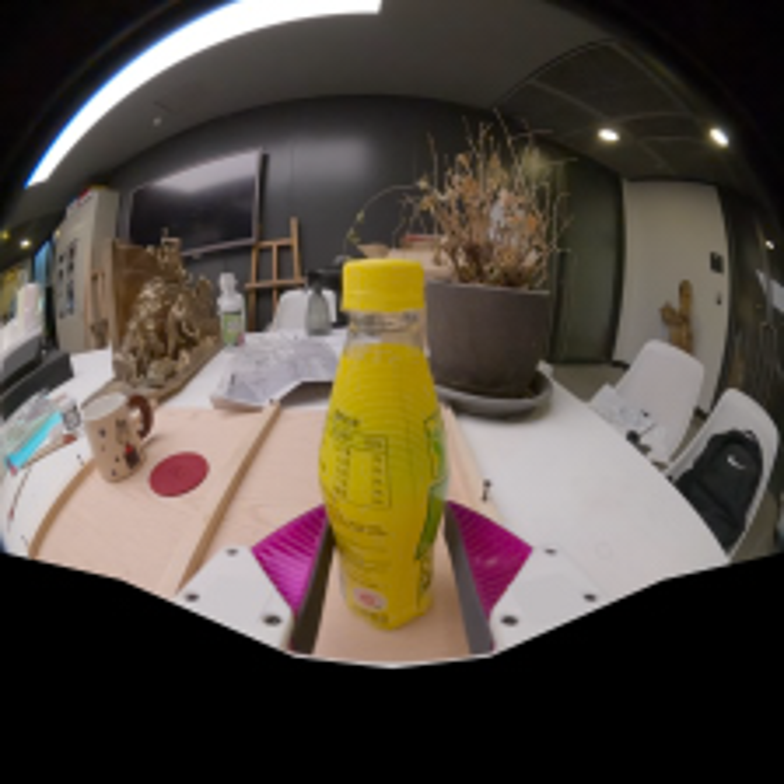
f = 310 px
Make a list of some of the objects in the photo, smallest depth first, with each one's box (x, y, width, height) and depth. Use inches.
red round coaster: [150, 452, 60, 45], 12.0 in
light wooden board: [38, 410, 456, 255], 12.8 in
gray plant pot: [427, 280, 126, 119], 17.5 in
bronze statue: [112, 238, 108, 158], 23.5 in
white spray bottle: [217, 273, 28, 73], 29.7 in
white chair: [270, 290, 66, 39], 68.6 in
black television: [130, 150, 132, 106], 73.5 in
wooden easel: [245, 217, 59, 115], 88.7 in

